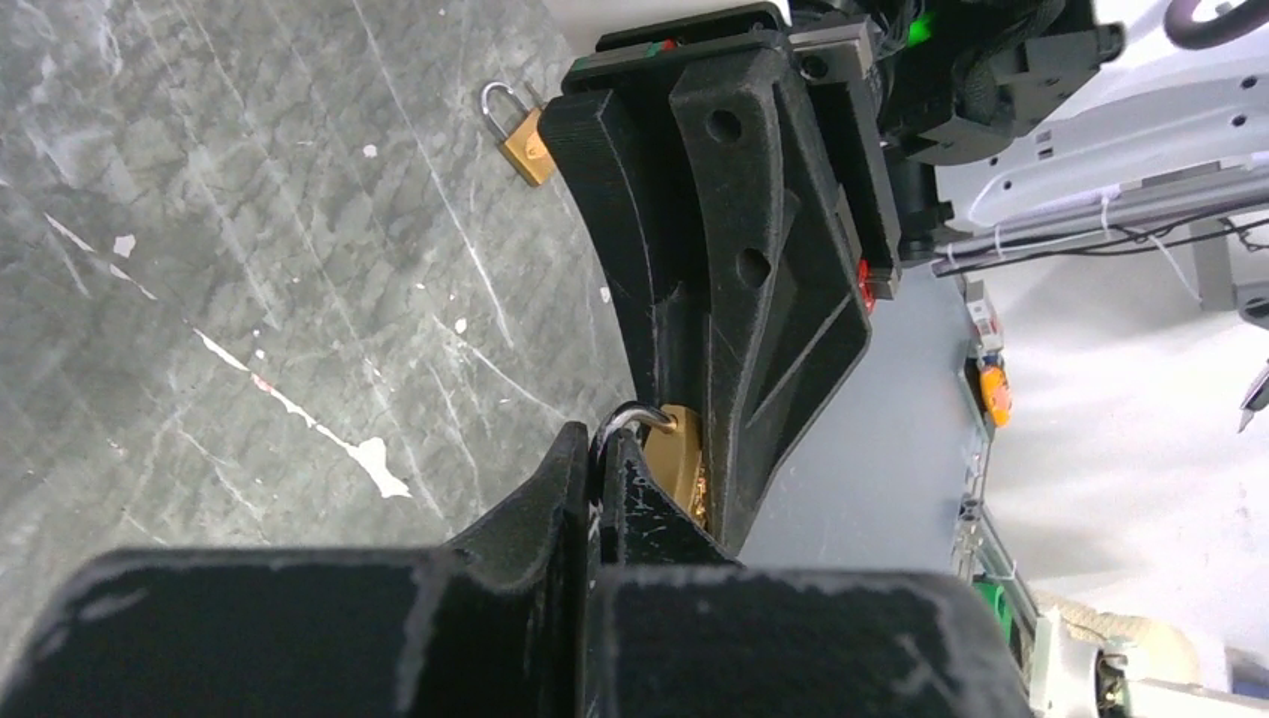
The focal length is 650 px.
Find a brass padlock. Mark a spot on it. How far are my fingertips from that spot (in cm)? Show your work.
Where the fingertips would meet: pixel (606, 439), depth ≈ 14.9 cm
Brass padlock: pixel (521, 148), depth ≈ 36.5 cm
Forward = object depth - fingertip depth = 36.5 - 14.9 = 21.6 cm
Right of the fingertips ≈ -5.7 cm
Down from the fingertips ≈ -13.9 cm
Total distance = √(forward² + right² + down²) = √(21.6² + (-5.7)² + (-13.9)²) = 26.3 cm
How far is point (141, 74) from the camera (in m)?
0.249
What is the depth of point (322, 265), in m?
0.290
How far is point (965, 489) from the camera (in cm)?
81.5
